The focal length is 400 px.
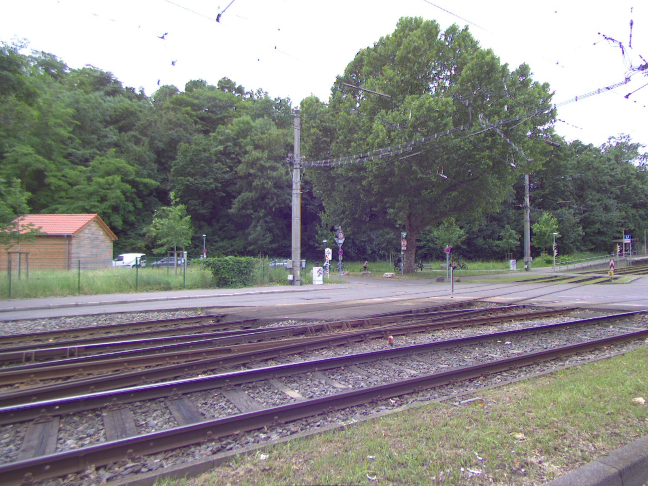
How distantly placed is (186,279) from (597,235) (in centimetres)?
6420

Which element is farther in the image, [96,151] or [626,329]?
[96,151]

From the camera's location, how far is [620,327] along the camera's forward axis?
366 inches

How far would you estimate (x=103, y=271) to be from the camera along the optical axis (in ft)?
72.9

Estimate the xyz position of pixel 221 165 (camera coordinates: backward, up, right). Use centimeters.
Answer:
(-5128, 949, -1310)

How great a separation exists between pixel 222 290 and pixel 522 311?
1377cm

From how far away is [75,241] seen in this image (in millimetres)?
31133

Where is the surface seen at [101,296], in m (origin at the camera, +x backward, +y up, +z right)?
(-17.13, -2.21, -9.54)

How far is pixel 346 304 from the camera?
42.0 ft

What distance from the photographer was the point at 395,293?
16620 mm

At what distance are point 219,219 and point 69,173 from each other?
59.7 ft

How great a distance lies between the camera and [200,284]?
2247 centimetres

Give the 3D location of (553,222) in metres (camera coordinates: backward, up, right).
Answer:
(-53.85, 2.71, 31.04)

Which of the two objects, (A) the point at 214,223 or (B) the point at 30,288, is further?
(A) the point at 214,223

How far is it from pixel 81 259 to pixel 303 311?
28.1m

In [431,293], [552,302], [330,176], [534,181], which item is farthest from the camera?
[534,181]

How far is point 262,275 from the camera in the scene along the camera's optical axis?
25179mm

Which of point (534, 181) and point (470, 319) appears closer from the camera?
point (470, 319)

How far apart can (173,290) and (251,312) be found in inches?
423

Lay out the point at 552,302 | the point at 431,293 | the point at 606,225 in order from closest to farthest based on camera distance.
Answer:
the point at 552,302 → the point at 431,293 → the point at 606,225

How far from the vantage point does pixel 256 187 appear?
51357 mm

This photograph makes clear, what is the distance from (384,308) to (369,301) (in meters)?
2.05

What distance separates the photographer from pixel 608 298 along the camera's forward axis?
49.0ft
